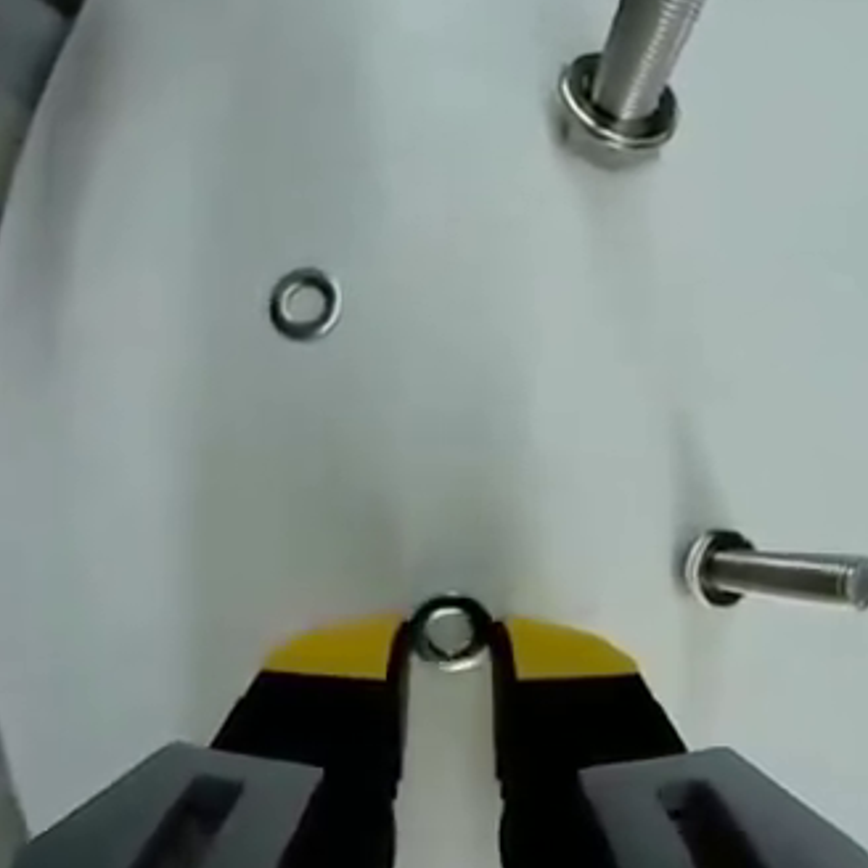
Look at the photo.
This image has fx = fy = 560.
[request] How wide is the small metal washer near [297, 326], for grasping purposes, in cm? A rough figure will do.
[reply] roughly 2 centimeters
